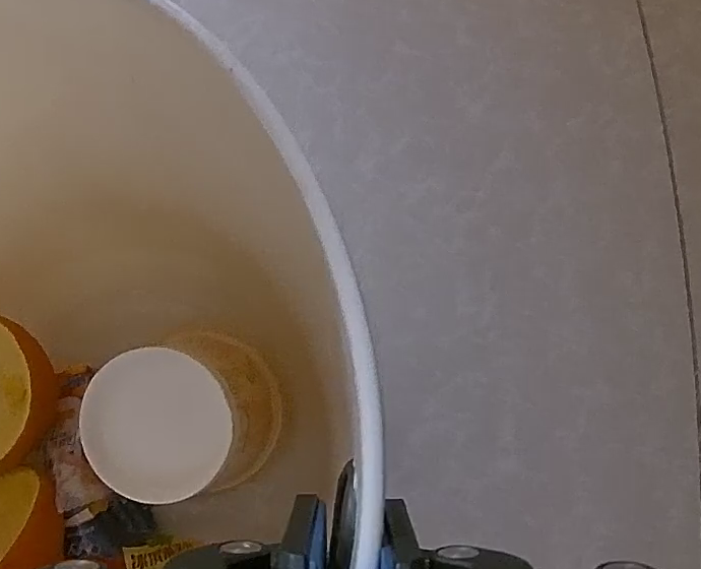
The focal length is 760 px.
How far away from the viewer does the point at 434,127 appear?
15.04 inches

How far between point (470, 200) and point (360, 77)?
0.290 feet

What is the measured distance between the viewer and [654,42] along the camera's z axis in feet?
1.300

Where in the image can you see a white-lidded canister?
(157, 423)

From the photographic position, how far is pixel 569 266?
0.366 m

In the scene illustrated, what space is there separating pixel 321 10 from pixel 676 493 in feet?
1.040

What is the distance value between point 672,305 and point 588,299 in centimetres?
4.6

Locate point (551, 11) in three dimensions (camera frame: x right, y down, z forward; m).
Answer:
(0.112, -0.157, 0.398)

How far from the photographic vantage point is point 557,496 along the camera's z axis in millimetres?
342

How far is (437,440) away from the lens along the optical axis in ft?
1.141

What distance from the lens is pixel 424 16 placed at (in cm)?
39.7

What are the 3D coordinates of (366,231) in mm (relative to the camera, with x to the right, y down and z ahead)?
(8, -26, 372)

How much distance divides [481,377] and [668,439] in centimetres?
10.3

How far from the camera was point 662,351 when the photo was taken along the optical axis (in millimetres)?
358

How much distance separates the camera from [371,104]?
385 millimetres
